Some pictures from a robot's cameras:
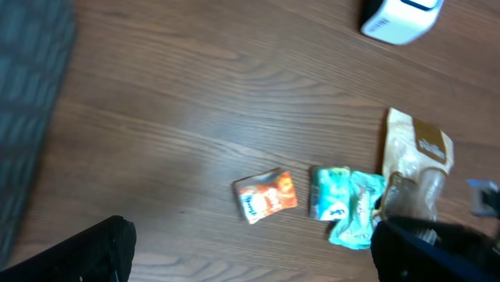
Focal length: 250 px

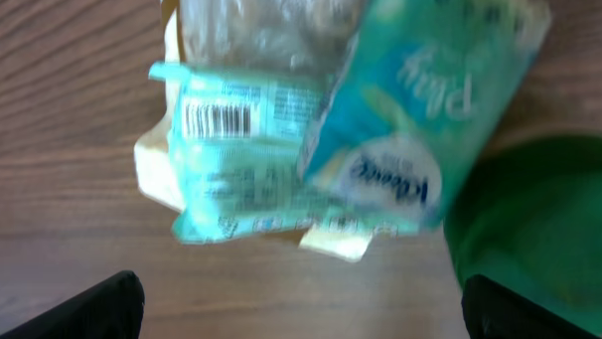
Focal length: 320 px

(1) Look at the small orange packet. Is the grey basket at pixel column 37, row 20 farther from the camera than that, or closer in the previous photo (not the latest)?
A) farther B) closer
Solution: B
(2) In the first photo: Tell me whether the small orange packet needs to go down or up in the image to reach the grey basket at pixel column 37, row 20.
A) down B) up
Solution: B
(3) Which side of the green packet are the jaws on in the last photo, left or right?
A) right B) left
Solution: A
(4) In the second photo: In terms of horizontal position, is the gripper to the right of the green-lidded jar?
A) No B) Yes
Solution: A
